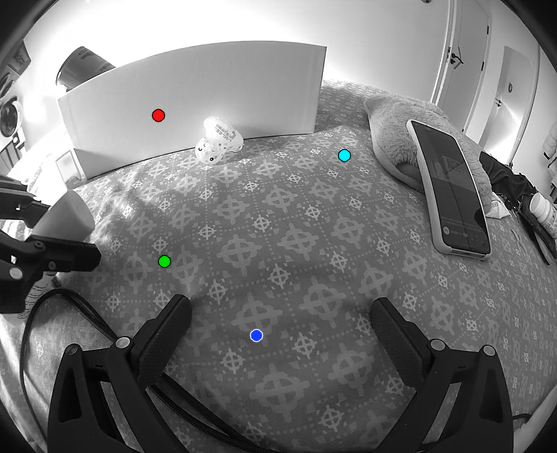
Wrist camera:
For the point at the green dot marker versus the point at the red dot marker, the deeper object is the point at the red dot marker.
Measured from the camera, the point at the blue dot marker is 11.7 centimetres away.
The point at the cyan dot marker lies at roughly 21.4 centimetres from the camera.
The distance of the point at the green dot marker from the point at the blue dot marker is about 8.4 centimetres.
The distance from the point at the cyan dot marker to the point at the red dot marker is 20.3 centimetres.
